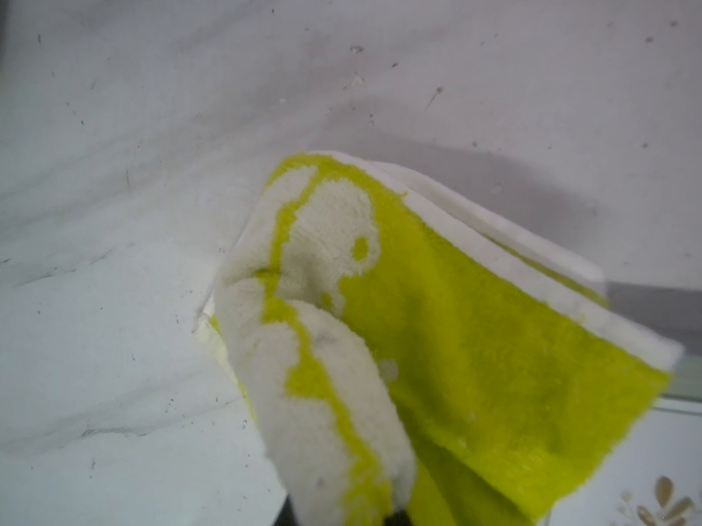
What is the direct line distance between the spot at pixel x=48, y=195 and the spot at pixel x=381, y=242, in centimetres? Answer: 18.5 cm
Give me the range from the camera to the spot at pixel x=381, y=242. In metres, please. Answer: 0.102 m
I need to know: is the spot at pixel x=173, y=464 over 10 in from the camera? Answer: no
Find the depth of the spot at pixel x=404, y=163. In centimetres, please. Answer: 12.1 cm
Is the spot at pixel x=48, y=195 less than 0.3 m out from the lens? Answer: yes
